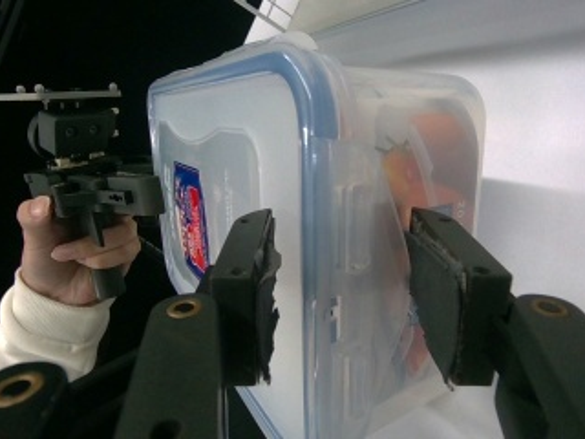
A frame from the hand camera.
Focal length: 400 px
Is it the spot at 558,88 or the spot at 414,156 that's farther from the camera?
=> the spot at 558,88
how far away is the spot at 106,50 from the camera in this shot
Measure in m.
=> around 1.051 metres
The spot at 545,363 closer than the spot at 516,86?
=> yep
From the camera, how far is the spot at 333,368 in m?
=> around 0.085 metres
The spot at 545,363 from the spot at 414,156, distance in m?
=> around 0.055 metres
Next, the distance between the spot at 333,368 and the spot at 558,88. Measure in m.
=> around 0.143 metres
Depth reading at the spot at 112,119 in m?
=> around 0.317 metres
